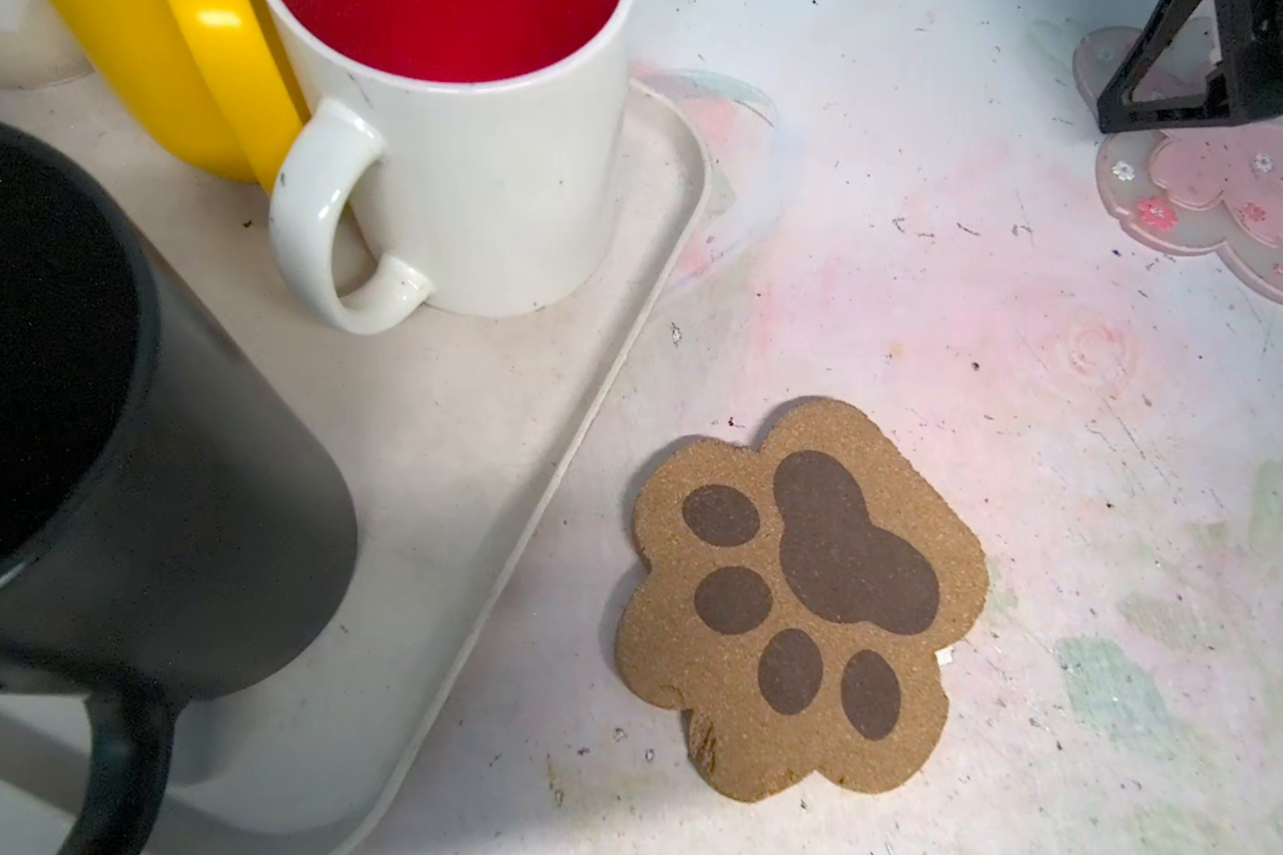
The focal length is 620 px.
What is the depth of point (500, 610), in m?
0.188
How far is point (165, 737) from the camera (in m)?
0.147
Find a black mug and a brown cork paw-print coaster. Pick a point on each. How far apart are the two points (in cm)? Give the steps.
Black mug: at (78, 511), depth ~ 8.4 cm
Brown cork paw-print coaster: at (815, 581), depth ~ 20.4 cm
Difference across the image ~ 12.8 cm
Depth difference = 20.4 - 8.4 = 12.0 cm
Total distance = sqrt(difference across the image**2 + depth difference**2) = sqrt(12.8**2 + 12.0**2) = 17.5 cm
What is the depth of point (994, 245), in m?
0.255
